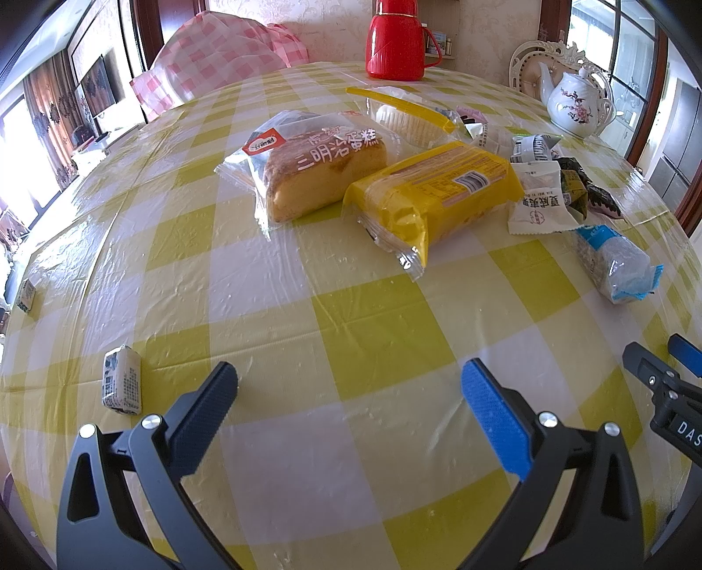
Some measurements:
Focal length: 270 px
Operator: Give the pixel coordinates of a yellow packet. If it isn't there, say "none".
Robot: (438, 193)
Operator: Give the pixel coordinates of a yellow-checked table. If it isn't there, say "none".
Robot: (351, 316)
